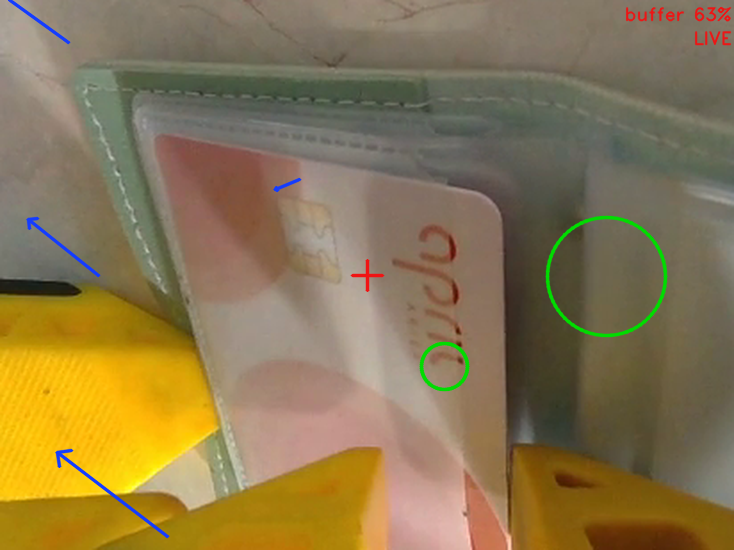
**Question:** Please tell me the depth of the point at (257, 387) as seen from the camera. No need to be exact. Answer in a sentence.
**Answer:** It's about 12 cm away.

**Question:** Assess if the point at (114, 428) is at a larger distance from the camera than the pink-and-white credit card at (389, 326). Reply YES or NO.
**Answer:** YES

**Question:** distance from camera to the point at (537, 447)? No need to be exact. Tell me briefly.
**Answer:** 9 cm, roughly.

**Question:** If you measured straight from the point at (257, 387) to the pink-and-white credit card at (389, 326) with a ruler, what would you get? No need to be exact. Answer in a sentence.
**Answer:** It comes to 3 cm.

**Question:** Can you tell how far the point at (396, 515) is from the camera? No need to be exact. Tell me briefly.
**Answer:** Looks like 11 cm.

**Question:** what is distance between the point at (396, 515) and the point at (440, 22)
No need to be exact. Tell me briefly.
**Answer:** ~7 cm

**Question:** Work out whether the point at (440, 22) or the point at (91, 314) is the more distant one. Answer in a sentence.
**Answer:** The point at (91, 314) is more distant.

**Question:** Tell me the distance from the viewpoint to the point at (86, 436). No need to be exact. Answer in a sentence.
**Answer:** It's about 13 cm away.

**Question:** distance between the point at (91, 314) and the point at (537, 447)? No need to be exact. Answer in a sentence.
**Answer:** I get 9 cm.

